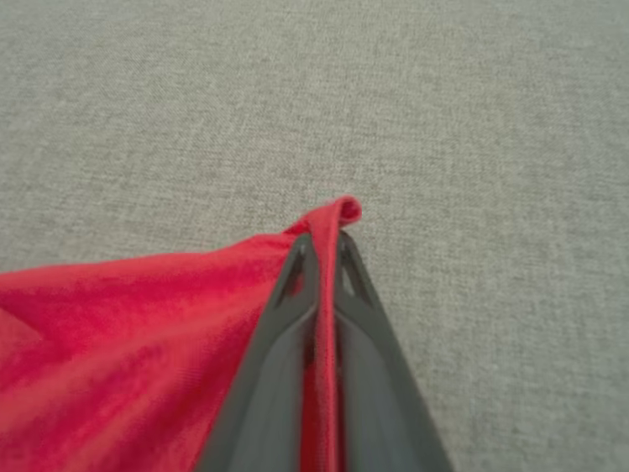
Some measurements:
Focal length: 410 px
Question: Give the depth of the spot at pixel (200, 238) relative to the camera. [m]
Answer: 0.115 meters.

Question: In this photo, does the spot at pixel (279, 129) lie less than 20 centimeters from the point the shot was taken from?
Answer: Yep.

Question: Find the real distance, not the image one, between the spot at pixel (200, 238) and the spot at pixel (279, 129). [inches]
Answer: 1.8 inches.

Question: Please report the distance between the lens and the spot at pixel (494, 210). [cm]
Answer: 11.7 centimeters.

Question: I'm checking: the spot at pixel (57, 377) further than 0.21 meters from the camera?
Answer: Nope.

